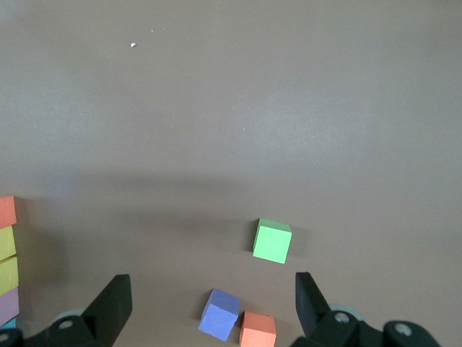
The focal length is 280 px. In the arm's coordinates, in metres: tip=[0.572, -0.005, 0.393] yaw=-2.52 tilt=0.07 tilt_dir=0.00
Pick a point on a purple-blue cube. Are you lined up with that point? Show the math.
Purple-blue cube: pixel (220, 314)
Going straight down, the gripper lands at: (237, 190)
Offset right in the image ~ -0.031 m
Offset up in the image ~ -0.229 m
Image right, in the arm's axes = (cos(yaw), sin(yaw)) = (cos(-2.52), sin(-2.52)) = (-0.813, -0.582)
Image up, in the arm's axes = (-sin(yaw), cos(yaw)) = (0.582, -0.813)
Move = offset right * image right + offset up * image up = -0.031 * (-0.813, -0.582) + (-0.229) * (0.582, -0.813) = (-0.108, 0.204) m
Target = tip + move = (0.572, -0.005) + (-0.108, 0.204) = (0.464, 0.199) m
Length of the move = sqrt((-0.108)**2 + 0.204**2) = 0.231 m
Lined up (within 0.02 m)? 0.231 >= 0.02, so no
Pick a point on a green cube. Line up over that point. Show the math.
Green cube: pixel (273, 238)
Going straight down, the gripper lands at: (237, 190)
Offset right in the image ~ 0.067 m
Offset up in the image ~ -0.082 m
Image right, in the arm's axes = (cos(yaw), sin(yaw)) = (cos(-2.52), sin(-2.52)) = (-0.813, -0.582)
Image up, in the arm's axes = (-sin(yaw), cos(yaw)) = (0.582, -0.813)
Move = offset right * image right + offset up * image up = 0.067 * (-0.813, -0.582) + (-0.082) * (0.582, -0.813) = (-0.102, 0.028) m
Target = tip + move = (0.572, -0.005) + (-0.102, 0.028) = (0.470, 0.023) m
Length of the move = sqrt((-0.102)**2 + 0.028**2) = 0.106 m
Lined up before the move (within 0.02 m)? 0.106 >= 0.02, so no
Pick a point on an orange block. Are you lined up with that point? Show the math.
Orange block: pixel (258, 327)
Going straight down, the gripper lands at: (237, 190)
Offset right in the image ~ 0.042 m
Offset up in the image ~ -0.265 m
Image right, in the arm's axes = (cos(yaw), sin(yaw)) = (cos(-2.52), sin(-2.52)) = (-0.813, -0.582)
Image up, in the arm's axes = (-sin(yaw), cos(yaw)) = (0.582, -0.813)
Move = offset right * image right + offset up * image up = 0.042 * (-0.813, -0.582) + (-0.265) * (0.582, -0.813) = (-0.188, 0.191) m
Target = tip + move = (0.572, -0.005) + (-0.188, 0.191) = (0.384, 0.186) m
Length of the move = sqrt((-0.188)**2 + 0.191**2) = 0.268 m
Lined up (within 0.02 m)? 0.268 >= 0.02, so no
